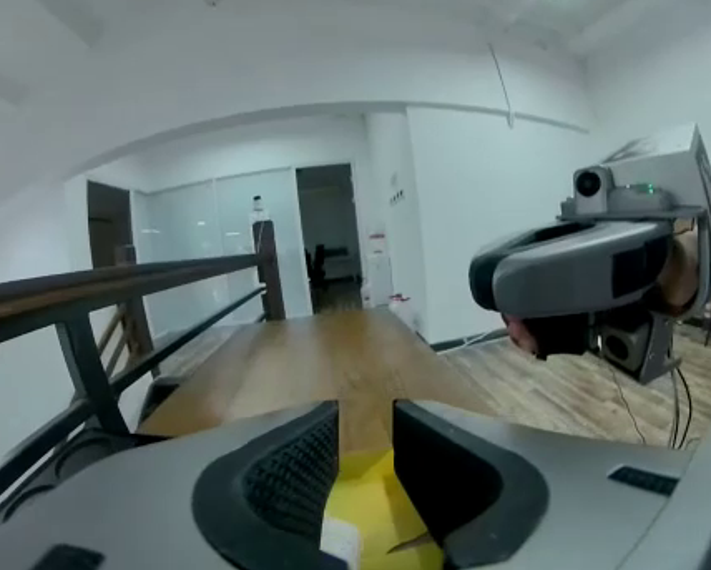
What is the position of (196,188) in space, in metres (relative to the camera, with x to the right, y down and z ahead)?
(-2.597, -1.560, 3.592)

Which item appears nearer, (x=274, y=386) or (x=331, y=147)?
(x=274, y=386)

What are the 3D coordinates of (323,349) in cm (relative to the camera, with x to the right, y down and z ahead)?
(-9.1, 18.2, 68.8)

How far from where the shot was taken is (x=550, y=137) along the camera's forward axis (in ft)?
7.133

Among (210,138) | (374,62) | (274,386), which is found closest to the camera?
(274,386)

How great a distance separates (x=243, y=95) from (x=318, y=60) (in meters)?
0.733

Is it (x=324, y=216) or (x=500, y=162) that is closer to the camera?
(x=500, y=162)

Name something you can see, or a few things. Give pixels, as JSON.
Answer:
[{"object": "yellow box", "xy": [392, 564]}, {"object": "dark railing", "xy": [85, 308]}]

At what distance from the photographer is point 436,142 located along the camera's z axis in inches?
81.53

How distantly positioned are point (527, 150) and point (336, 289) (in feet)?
12.062

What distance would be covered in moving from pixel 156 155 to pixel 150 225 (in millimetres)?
1158

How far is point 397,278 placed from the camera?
10.302 ft

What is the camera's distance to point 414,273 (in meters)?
2.523

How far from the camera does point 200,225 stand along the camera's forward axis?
370.4 cm

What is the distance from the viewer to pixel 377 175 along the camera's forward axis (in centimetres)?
342.8

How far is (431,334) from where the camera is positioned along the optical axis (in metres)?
2.376

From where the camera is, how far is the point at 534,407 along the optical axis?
52.48 inches

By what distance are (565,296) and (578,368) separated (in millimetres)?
2446
